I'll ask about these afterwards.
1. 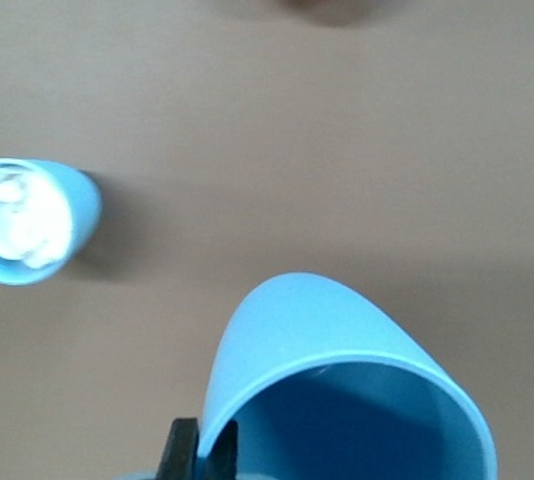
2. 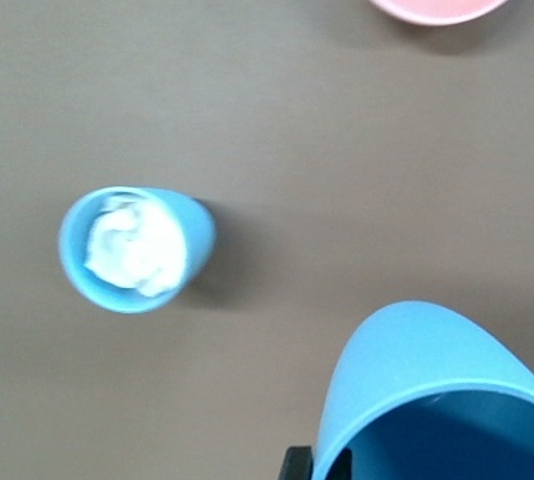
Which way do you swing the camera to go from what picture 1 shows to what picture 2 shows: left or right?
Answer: Left.
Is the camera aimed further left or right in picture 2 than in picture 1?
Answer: Left.
